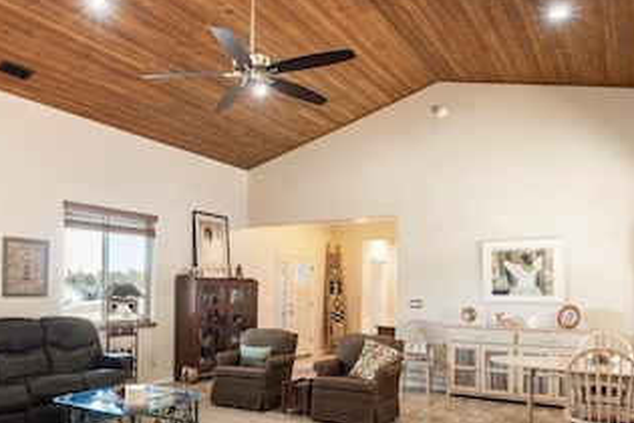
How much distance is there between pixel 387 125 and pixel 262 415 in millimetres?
4426

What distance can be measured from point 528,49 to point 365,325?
6.52 m

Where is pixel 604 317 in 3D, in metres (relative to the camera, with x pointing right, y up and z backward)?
(3.20, -1.25, -6.87)

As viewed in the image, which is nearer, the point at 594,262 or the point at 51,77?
the point at 51,77

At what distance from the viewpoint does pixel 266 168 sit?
920cm

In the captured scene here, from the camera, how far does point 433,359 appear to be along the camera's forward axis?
7.44 meters

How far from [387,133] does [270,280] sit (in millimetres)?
3155

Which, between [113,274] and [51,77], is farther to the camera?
[113,274]

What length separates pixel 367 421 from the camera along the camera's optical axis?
17.3ft

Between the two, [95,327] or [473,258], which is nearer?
[95,327]

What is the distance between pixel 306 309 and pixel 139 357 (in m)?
4.21

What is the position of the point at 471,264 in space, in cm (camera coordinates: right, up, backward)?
(193, -73, -761)

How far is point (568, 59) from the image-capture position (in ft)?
21.5

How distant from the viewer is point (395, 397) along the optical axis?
579 centimetres

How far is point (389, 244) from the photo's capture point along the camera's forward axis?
1213 cm

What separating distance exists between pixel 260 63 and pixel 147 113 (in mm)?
3555

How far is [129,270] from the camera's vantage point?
7210mm

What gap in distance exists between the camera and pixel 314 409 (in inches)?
216

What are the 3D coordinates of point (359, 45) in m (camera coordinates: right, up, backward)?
(0.38, 1.67, -6.30)

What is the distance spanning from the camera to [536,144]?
7463 mm

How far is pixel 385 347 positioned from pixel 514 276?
2.40m
